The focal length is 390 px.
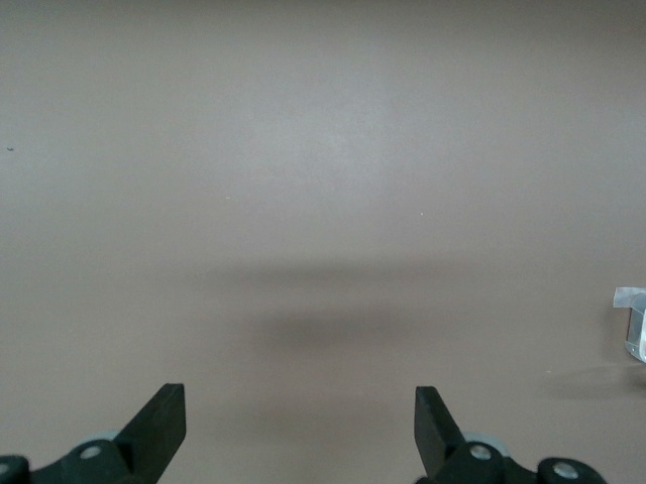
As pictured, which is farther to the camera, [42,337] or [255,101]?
[42,337]

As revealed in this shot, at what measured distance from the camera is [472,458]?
102 mm

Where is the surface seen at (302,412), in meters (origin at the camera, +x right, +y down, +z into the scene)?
(-0.037, 0.256, 0.598)

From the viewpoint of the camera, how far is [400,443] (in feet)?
1.977

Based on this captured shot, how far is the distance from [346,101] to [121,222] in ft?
1.190

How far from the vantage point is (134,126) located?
541mm

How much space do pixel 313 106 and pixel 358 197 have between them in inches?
5.47

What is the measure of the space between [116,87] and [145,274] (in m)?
0.265

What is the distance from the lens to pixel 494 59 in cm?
52.3

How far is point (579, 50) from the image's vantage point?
0.520m

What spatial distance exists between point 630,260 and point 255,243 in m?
0.540

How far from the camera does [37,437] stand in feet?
1.992

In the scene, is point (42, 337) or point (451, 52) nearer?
point (451, 52)

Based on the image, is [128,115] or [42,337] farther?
[42,337]

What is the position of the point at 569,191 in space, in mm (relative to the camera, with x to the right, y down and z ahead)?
(343, -78, 547)

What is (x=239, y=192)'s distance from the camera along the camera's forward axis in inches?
21.74

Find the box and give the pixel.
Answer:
(633, 323)

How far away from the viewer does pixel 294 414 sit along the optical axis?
0.598 metres
